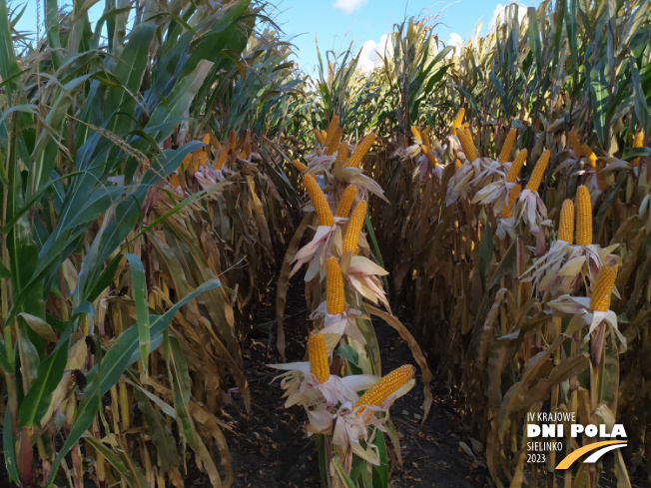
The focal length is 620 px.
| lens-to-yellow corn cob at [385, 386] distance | 1.43 m |
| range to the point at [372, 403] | 1.44 m |
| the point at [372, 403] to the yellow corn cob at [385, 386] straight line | 0.05 m |
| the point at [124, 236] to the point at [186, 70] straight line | 0.46 m |
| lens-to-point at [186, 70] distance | 1.60 m |
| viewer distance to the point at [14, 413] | 1.44 m |
